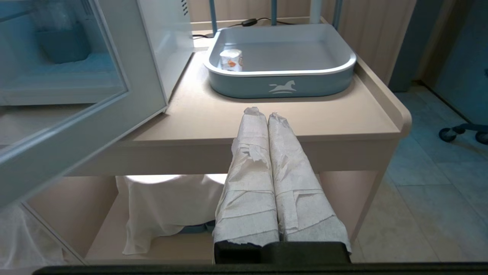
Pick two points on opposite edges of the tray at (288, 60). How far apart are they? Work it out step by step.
Real span ≈ 33.4 cm
Edge pixels: (204, 63), (356, 58)
Span in pixels = √((356 − 204)² + (63 − 58)²) = 152 px
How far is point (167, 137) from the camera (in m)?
0.456
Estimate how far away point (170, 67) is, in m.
0.544
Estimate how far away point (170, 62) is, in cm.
55.0
